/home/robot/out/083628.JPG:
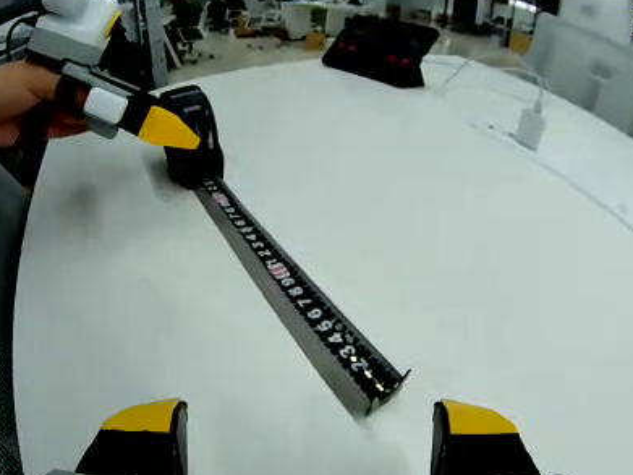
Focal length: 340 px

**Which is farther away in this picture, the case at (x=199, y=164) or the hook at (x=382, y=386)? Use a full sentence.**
Checking the case at (x=199, y=164) against the hook at (x=382, y=386), the farther from the camera turns out to be the case.

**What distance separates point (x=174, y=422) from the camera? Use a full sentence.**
Relative to the camera, point (x=174, y=422) sits at a depth of 0.084 meters.

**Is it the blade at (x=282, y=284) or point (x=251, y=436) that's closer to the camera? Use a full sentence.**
In the depth comparison of the blade at (x=282, y=284) and point (x=251, y=436), the closer one is point (x=251, y=436).

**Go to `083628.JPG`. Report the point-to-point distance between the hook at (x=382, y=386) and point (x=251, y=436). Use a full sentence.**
From the hook at (x=382, y=386) to point (x=251, y=436) it is 0.068 meters.

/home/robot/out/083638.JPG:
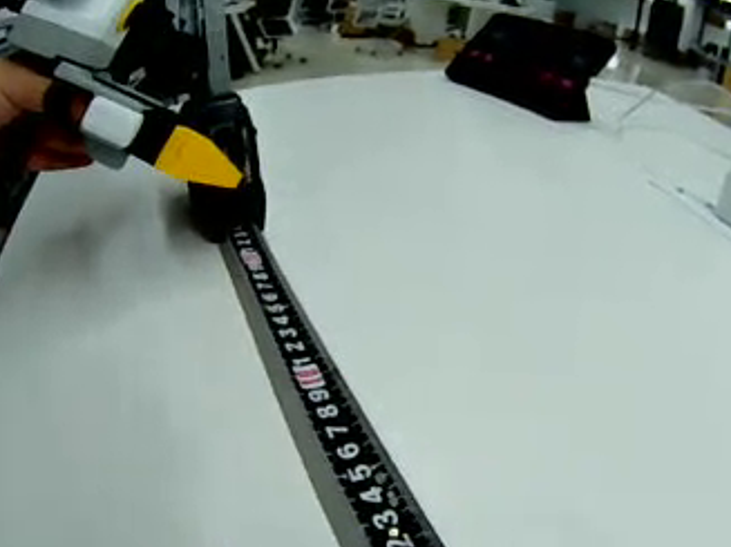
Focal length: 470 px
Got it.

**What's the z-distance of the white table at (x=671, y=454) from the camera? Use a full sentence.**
In camera coordinates, the white table at (x=671, y=454) has a depth of 0.165 meters.

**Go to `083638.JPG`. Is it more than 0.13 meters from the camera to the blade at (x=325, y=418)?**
Yes

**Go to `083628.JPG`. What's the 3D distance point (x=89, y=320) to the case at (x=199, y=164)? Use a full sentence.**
The vector from point (x=89, y=320) to the case at (x=199, y=164) has a length of 0.161 meters.

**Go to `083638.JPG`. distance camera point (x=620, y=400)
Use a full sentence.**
Point (x=620, y=400) lies at roughly 0.190 meters from the camera.

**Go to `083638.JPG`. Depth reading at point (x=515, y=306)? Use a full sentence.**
Seen from the camera, point (x=515, y=306) lies at a depth of 0.239 meters.

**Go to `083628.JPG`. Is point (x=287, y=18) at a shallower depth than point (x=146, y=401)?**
No

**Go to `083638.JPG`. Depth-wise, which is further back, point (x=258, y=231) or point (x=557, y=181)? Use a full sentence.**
Given point (x=258, y=231) and point (x=557, y=181), the farther one from the lens is point (x=557, y=181).

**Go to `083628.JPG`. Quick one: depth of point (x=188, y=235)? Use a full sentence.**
The estimated depth of point (x=188, y=235) from the camera is 0.246 meters.

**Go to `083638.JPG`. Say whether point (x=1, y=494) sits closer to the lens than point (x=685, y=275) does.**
Yes

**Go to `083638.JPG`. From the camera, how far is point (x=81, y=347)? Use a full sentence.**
Relative to the camera, point (x=81, y=347) sits at a depth of 0.210 meters.

